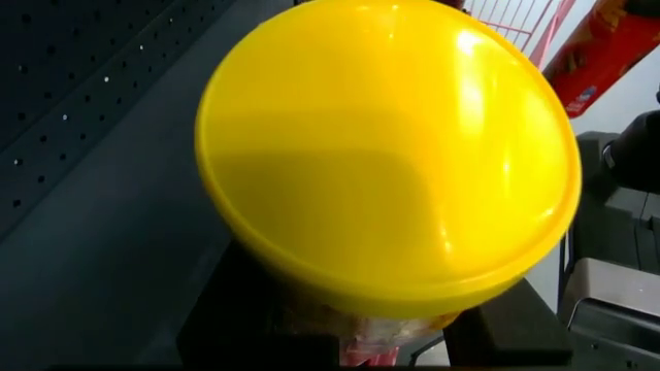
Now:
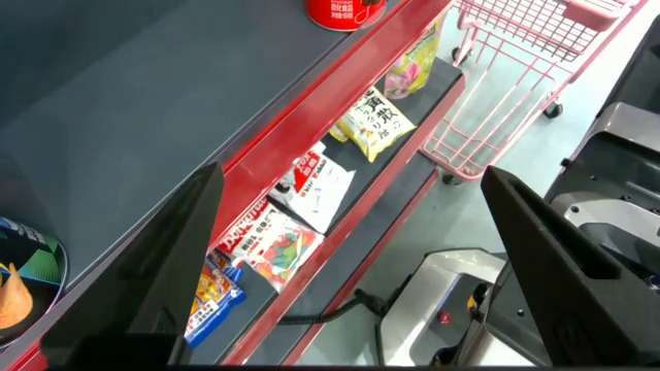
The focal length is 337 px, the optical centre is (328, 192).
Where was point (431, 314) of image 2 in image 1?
out of view
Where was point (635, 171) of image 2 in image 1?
[625, 331]
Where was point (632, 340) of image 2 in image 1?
on the gripper
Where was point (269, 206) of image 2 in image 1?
out of view
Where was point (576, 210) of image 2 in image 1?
out of view
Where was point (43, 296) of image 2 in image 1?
out of view
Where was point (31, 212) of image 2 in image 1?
out of view
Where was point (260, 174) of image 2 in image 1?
out of view
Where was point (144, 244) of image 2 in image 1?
on the gripper
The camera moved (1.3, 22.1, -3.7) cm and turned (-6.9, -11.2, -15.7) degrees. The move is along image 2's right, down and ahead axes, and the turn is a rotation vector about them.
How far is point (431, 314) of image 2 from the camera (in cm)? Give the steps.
Match in image 1: out of view, so can't triangulate
Depth ≈ 85.0 cm
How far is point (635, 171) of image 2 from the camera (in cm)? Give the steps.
Match in image 1: (625, 331)
Lens distortion: small
Corrected for the turn = (625, 331) rotated by (6.9, 11.2, 15.7) degrees = (686, 403)
Parallax in y = 403 − 171 = 232 px
Pixels from centre = 403 − 192 = 211 px
Depth = (focal length × move down − pixels from centre × move ahead) ÷ parallax = (337 × 22.1 − 211 × (-3.7)) ÷ 232 = (7447.7 − (-780.7)) ÷ 232 = 8228.4 ÷ 232 = 35.5 cm
